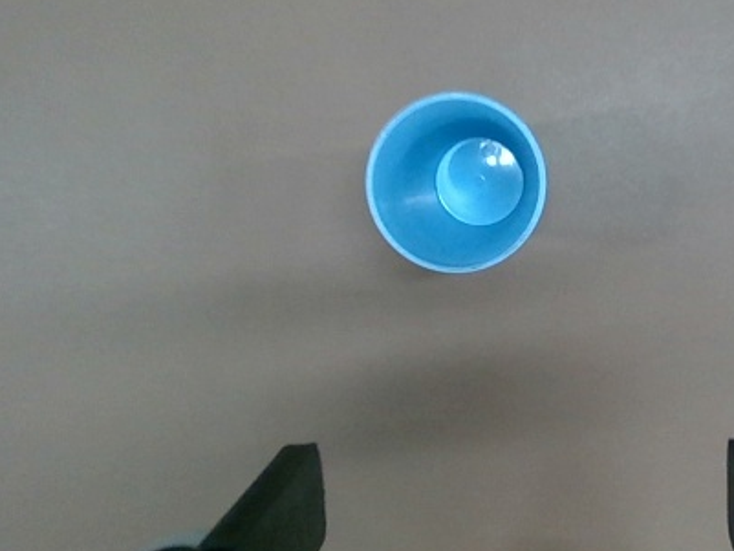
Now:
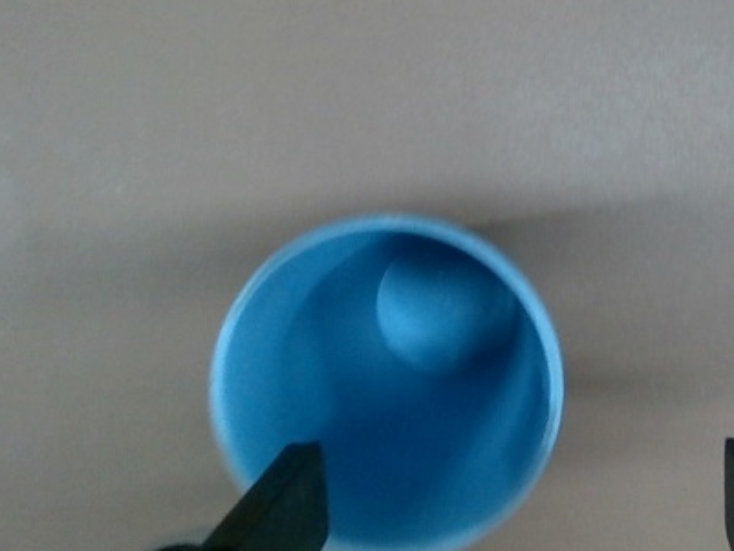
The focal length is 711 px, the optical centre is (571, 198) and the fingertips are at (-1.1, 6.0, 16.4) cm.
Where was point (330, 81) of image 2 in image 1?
[403, 41]
